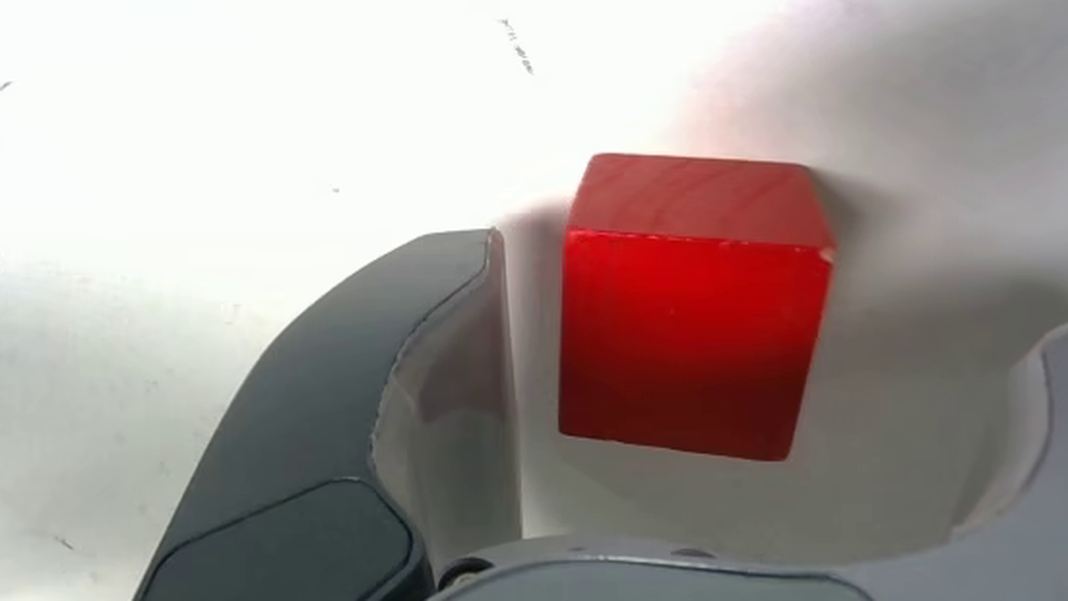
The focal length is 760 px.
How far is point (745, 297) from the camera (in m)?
0.115
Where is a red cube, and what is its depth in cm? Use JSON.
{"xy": [696, 258], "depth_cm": 11.4}
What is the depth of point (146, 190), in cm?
18.0
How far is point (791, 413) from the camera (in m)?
0.121
